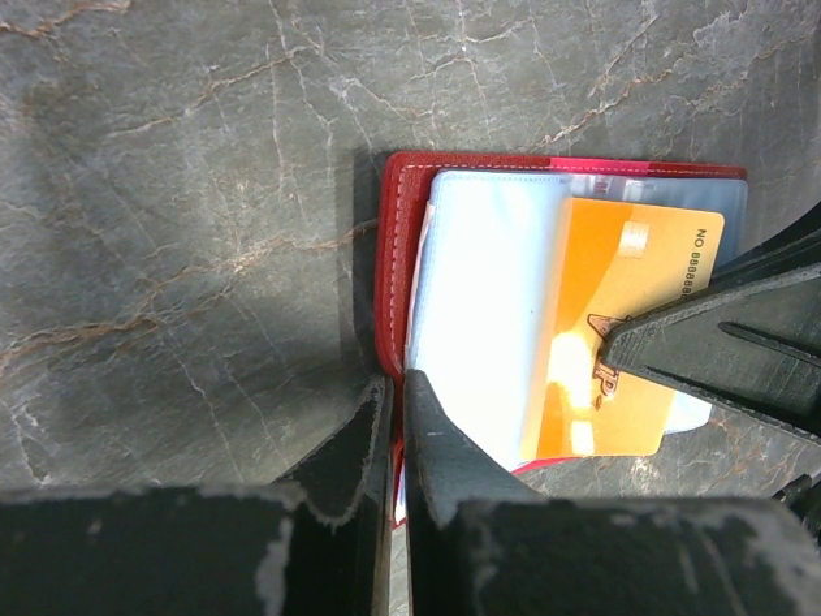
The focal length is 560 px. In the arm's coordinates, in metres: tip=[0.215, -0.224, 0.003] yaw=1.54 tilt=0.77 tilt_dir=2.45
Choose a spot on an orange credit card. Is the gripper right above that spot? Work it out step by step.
Orange credit card: pixel (638, 253)
Where the gripper would land: (388, 378)
Gap right in the image ≈ 0.079 m
Gap up in the image ≈ 0.029 m
Image right, in the arm's axes = (cos(yaw), sin(yaw)) = (cos(1.54), sin(1.54)) = (0.031, 1.000)
Image up, in the arm's axes = (-sin(yaw), cos(yaw)) = (-1.000, 0.031)
Move = gap right · image right + gap up · image up = 0.079 · (0.031, 1.000) + 0.029 · (-1.000, 0.031) = (-0.027, 0.080) m
Goal = tip + move = (0.215, -0.224) + (-0.027, 0.080) = (0.188, -0.144) m
Length of the move = √((-0.027)² + 0.080²) = 0.084 m
Lined up (within 0.02 m)? 0.084 ≥ 0.02, so no
